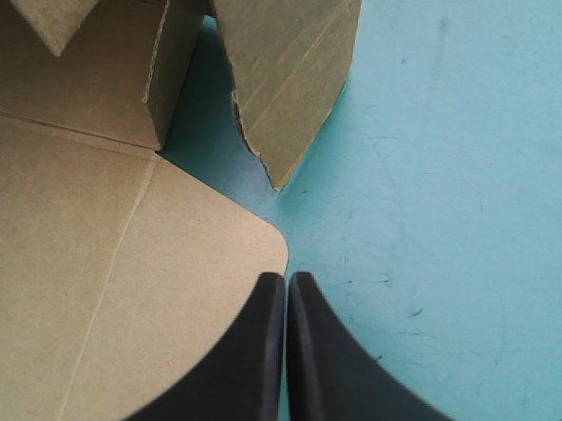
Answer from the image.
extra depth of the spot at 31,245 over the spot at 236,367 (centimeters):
20.5
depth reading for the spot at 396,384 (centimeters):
7.5
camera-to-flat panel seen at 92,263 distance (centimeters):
27.9
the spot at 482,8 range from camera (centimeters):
30.3
